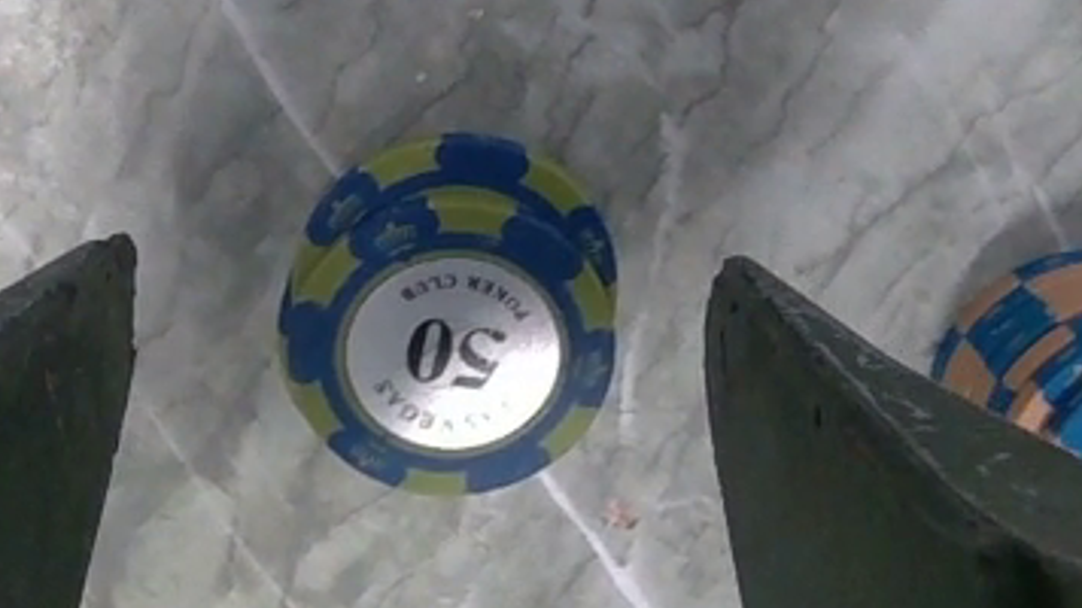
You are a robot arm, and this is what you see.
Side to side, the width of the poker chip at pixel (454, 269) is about 41 millimeters.
